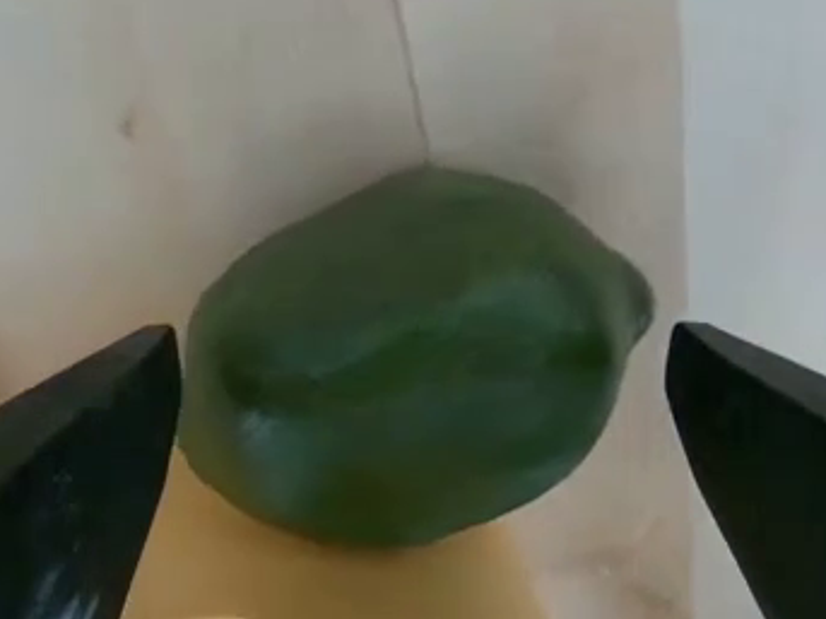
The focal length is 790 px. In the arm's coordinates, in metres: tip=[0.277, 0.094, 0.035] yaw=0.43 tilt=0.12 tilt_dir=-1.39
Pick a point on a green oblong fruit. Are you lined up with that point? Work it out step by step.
Green oblong fruit: pixel (400, 357)
Going straight down, the gripper lands at: (427, 361)
Offset right in the image ≈ -0.003 m
Offset up in the image ≈ 0.000 m
Image right, in the arm's axes = (cos(yaw), sin(yaw)) = (cos(0.43), sin(0.43)) = (0.909, 0.417)
Image up, in the arm's axes = (-sin(yaw), cos(yaw)) = (-0.417, 0.909)
Move = offset right · image right + offset up · image up = -0.003 · (0.909, 0.417) + 0.000 · (-0.417, 0.909) = (-0.003, -0.001) m
New position = tip + move = (0.277, 0.094) + (-0.003, -0.001) = (0.274, 0.093) m
Length of the move = √((-0.003)² + (-0.001)²) = 0.003 m
Lined up (within 0.02 m)? 0.003 < 0.02, so yes
